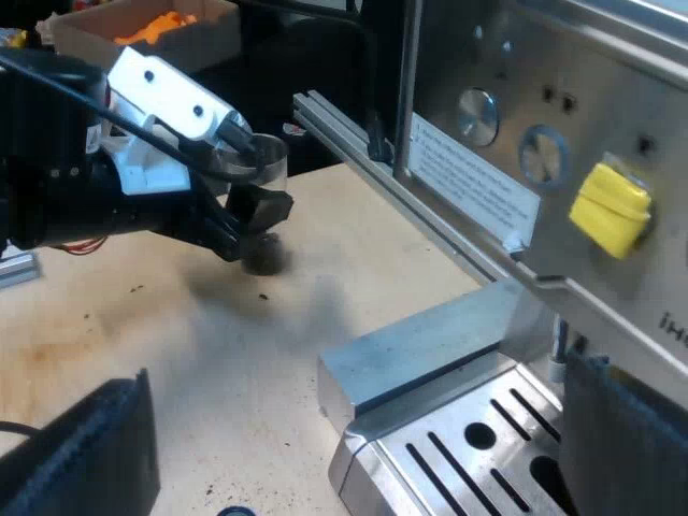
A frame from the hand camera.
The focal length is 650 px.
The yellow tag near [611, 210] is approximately 2.1 centimetres in width.
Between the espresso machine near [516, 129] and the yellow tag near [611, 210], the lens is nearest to the yellow tag.
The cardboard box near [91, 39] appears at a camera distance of 93.6 centimetres.
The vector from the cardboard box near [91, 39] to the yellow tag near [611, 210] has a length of 93.1 centimetres.
